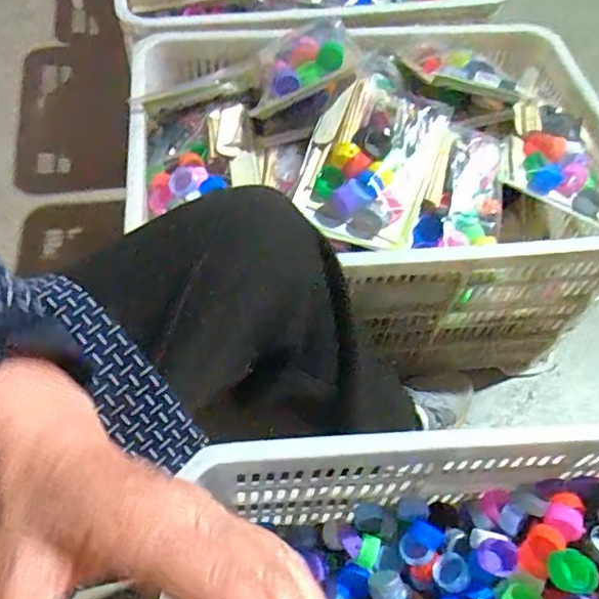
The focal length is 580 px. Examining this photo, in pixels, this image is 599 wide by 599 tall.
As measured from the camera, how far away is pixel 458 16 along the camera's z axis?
86.6cm

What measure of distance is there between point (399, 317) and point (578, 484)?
262 mm

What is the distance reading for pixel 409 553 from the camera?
57.1 centimetres

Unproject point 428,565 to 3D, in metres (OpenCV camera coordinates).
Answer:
(0.125, 0.258, 0.561)

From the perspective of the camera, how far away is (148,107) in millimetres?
694

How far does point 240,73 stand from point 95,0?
78.6 centimetres

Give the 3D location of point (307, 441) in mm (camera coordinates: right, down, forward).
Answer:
(7, 117, 475)

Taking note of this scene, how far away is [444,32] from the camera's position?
0.84 meters

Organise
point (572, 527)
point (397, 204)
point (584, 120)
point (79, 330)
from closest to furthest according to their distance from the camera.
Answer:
point (79, 330), point (572, 527), point (397, 204), point (584, 120)

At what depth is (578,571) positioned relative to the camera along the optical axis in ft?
1.67

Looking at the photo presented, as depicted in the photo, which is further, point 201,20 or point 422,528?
point 201,20

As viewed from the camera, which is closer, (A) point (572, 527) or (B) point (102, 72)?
(A) point (572, 527)

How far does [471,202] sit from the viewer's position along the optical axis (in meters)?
0.66

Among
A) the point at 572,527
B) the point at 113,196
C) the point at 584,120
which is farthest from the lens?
the point at 113,196

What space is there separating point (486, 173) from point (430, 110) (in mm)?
98

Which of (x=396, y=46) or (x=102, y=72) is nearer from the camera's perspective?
(x=396, y=46)

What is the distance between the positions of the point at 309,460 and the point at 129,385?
169 millimetres

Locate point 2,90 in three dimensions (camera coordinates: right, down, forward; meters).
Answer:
(-0.647, -0.455, 1.237)

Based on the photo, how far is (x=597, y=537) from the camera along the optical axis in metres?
0.55

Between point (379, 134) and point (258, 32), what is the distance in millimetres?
268

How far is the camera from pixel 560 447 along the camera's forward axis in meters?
0.50

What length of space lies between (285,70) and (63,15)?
0.90 meters

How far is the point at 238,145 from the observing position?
0.67m
